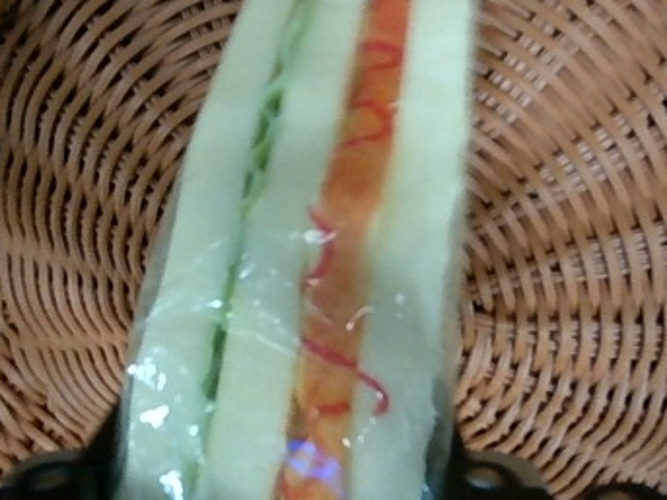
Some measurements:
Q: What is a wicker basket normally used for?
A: It is used for holding or carrying things such as food or household items.
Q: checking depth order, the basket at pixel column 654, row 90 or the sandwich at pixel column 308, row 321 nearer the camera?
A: The sandwich.
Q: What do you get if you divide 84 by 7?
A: It's 12.
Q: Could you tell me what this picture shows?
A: A wrapped sandwich with green and orange fillings is seen up close against a brown woven basket, with dark gripper parts at the bottom edge.
